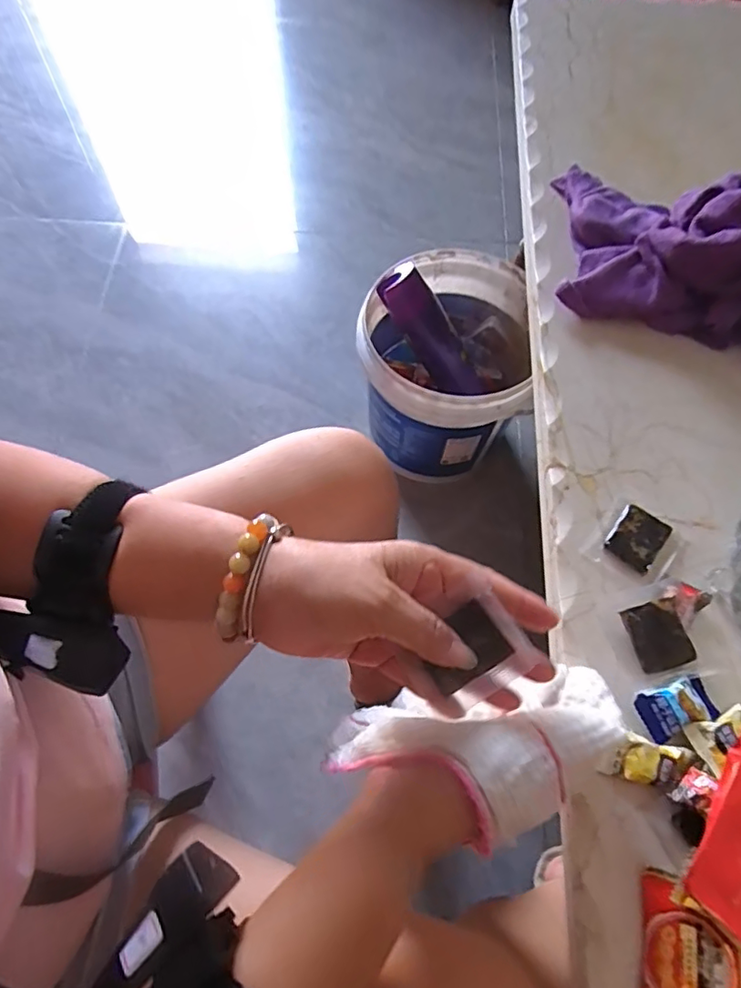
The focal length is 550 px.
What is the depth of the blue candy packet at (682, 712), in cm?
34.0
